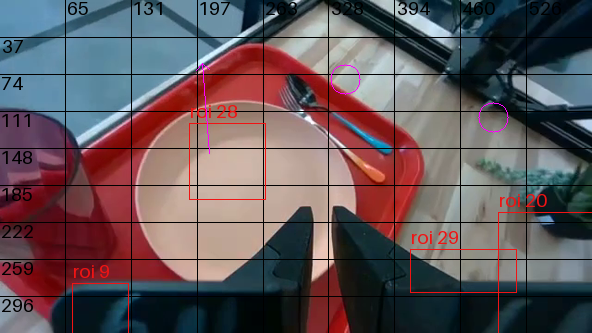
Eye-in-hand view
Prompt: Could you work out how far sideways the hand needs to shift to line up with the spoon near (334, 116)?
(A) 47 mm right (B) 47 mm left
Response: (A)

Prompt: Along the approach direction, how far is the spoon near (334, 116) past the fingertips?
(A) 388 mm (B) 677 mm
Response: (A)

